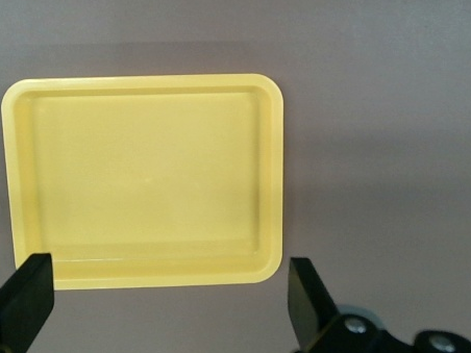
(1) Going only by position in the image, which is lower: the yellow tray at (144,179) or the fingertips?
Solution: the fingertips
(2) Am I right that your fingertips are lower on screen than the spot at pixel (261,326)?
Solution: no
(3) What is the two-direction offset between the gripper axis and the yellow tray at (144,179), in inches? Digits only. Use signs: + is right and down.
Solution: -2.3, 2.3
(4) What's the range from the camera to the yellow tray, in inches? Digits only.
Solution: 20.2
